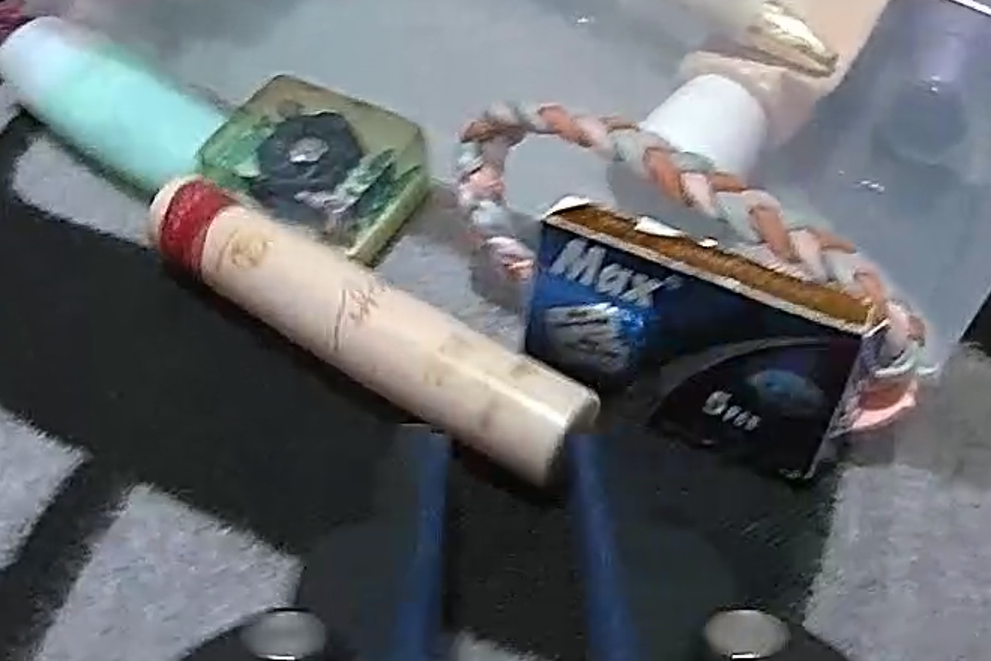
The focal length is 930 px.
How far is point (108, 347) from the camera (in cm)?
14.9
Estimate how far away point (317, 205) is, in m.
0.15
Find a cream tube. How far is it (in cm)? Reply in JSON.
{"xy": [412, 355], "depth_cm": 13.0}
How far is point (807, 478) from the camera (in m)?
0.13
